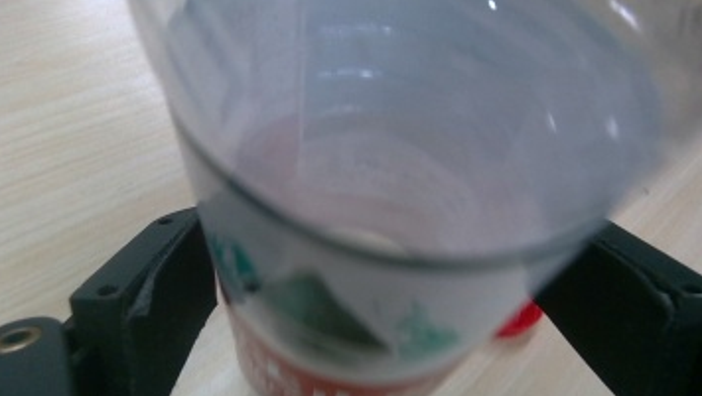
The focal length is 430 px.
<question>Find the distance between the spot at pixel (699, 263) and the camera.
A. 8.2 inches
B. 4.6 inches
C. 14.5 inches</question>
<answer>A.</answer>
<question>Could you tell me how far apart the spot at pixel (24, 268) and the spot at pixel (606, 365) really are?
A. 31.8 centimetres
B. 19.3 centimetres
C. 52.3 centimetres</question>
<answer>B.</answer>
